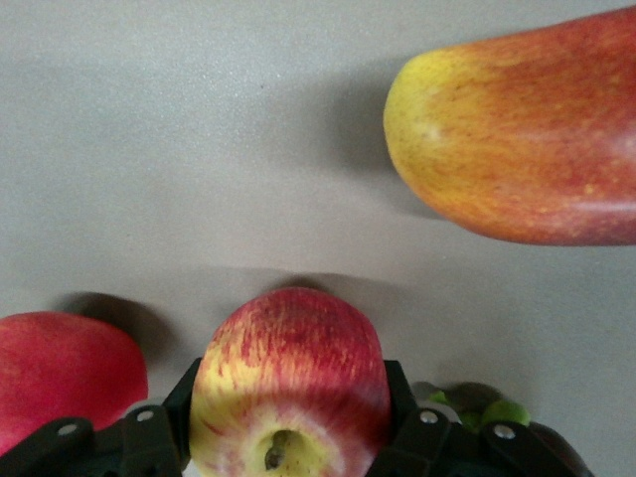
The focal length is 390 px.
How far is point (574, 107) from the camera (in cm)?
9.1
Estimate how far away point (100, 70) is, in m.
0.15
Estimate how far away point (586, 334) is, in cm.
16.5
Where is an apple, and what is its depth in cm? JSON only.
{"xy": [292, 401], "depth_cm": 11.1}
